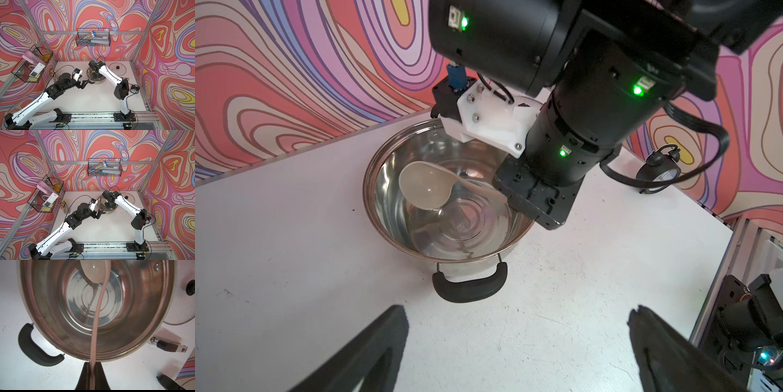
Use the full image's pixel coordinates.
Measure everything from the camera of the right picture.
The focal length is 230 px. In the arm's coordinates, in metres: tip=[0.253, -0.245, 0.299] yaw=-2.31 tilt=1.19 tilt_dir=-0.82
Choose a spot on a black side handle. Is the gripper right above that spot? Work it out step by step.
Black side handle: pixel (469, 290)
Spot straight below the gripper: (480, 378)
Offset right in the picture ≈ -0.025 m
Offset up in the picture ≈ 0.065 m
Picture right, in the arm's axes = (cos(yaw), sin(yaw)) = (cos(-2.31), sin(-2.31)) = (-0.674, -0.739)
Picture up, in the arm's axes = (-sin(yaw), cos(yaw)) = (0.739, -0.674)
Move = offset right * picture right + offset up * picture up = -0.025 * (-0.674, -0.739) + 0.065 * (0.739, -0.674) = (0.065, -0.025) m
Goal = tip + move = (0.253, -0.245) + (0.065, -0.025) = (0.318, -0.270) m
Distance to move = sqrt(0.065^2 + (-0.025)^2) = 0.070 m
Lined up (within 0.02 m)? 0.070 >= 0.02, so no
